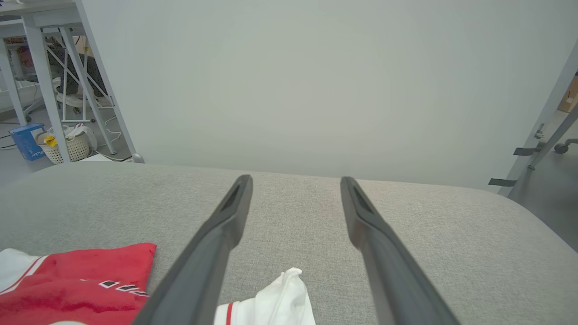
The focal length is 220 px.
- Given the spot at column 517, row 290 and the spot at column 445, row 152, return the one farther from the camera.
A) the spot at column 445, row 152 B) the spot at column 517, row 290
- A
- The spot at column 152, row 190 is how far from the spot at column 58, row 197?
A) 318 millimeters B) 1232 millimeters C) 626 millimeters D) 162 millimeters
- D
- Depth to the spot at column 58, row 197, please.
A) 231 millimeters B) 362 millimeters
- B
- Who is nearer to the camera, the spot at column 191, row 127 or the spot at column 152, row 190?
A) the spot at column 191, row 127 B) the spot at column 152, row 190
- B
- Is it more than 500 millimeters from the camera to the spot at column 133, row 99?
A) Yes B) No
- A
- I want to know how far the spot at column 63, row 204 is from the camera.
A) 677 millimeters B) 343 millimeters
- B
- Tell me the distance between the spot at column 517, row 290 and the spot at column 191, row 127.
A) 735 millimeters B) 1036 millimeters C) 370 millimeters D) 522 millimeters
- A
